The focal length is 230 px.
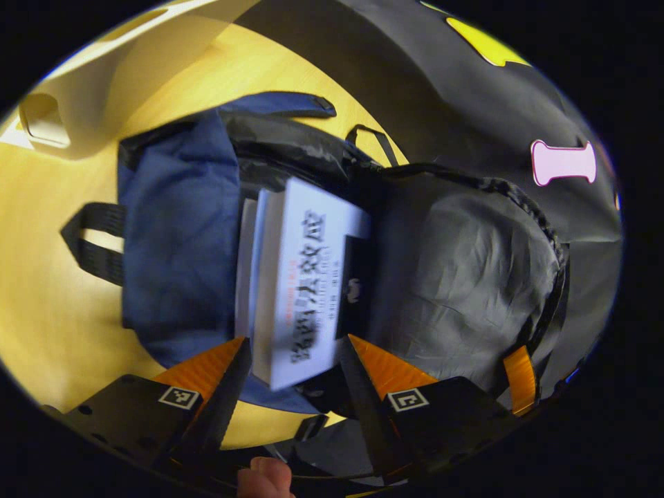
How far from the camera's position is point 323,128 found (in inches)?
11.38

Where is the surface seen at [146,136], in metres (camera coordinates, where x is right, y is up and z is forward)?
(-0.137, 0.101, 0.100)

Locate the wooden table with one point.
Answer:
(21, 277)

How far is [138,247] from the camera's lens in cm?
11.3

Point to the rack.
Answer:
[69,104]

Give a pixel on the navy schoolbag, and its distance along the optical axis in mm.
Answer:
(176,228), 134 mm

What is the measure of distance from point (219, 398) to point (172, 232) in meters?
0.134

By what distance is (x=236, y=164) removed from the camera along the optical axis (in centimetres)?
15.9

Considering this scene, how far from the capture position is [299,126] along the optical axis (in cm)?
17.0

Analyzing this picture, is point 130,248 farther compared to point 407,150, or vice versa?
point 407,150

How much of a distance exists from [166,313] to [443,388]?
0.186 meters

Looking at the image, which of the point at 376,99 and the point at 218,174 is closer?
the point at 218,174

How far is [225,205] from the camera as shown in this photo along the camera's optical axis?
0.530 ft

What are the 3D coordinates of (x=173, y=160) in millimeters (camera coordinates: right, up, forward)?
(-117, 78, 121)

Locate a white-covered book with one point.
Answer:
[308, 277]

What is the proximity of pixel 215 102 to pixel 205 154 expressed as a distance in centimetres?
10.9

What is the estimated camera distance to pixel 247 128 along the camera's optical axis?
148 mm

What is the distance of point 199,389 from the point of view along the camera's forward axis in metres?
0.062

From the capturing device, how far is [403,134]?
42.8cm

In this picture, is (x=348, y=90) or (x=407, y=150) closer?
(x=348, y=90)
